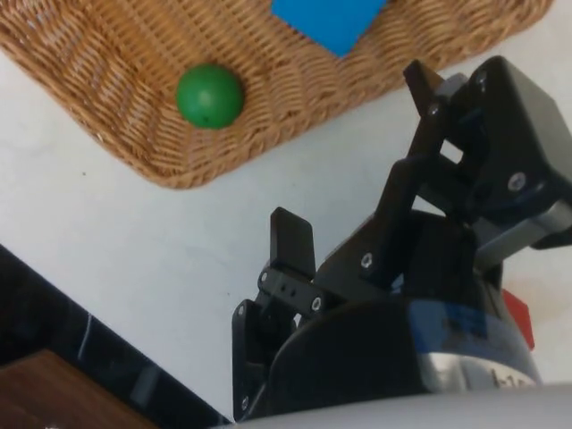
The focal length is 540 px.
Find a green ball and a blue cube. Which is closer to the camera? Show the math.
Green ball: pixel (211, 96), depth ~ 34.9 cm
Blue cube: pixel (331, 20), depth ~ 28.6 cm
Compare the depths: 28.6 < 34.9
Closer to the camera: blue cube
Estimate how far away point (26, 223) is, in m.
0.55
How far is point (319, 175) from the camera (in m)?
0.44
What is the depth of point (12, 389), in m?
0.84
